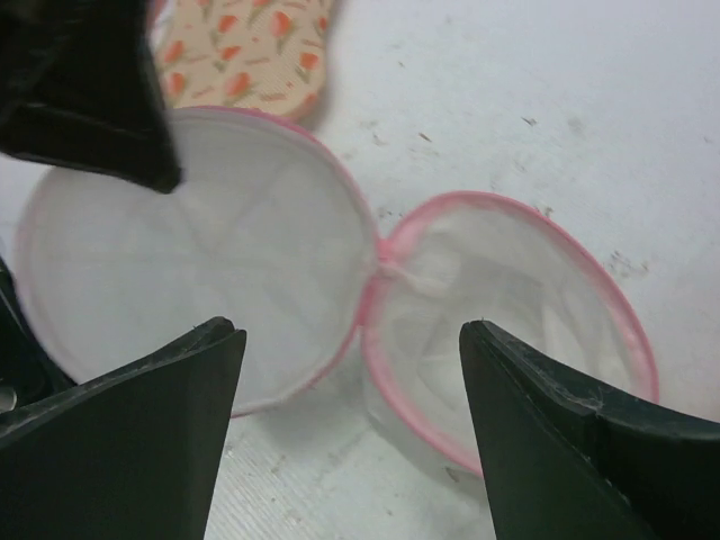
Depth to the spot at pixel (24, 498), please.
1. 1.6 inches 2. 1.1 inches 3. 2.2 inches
3

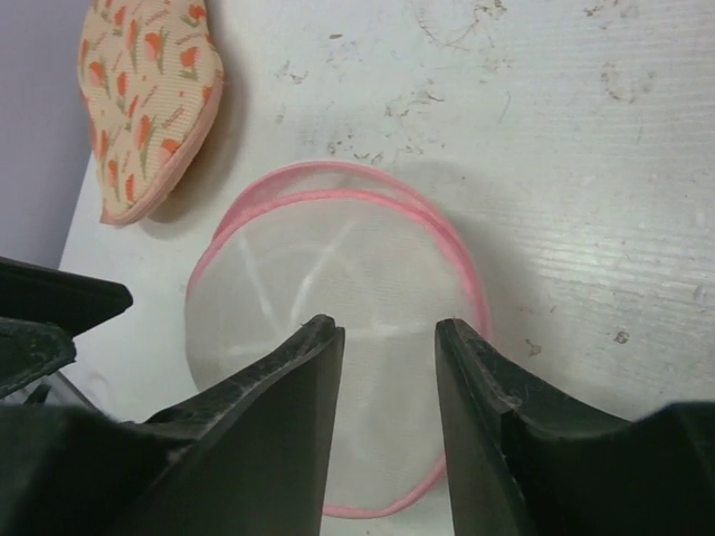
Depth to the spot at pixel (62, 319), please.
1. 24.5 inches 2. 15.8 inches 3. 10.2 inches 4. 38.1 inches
3

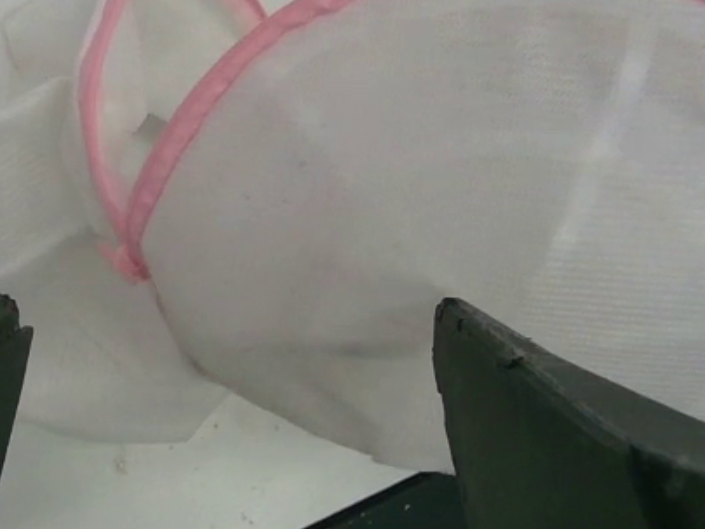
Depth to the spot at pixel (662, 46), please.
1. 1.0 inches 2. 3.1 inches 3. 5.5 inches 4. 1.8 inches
3

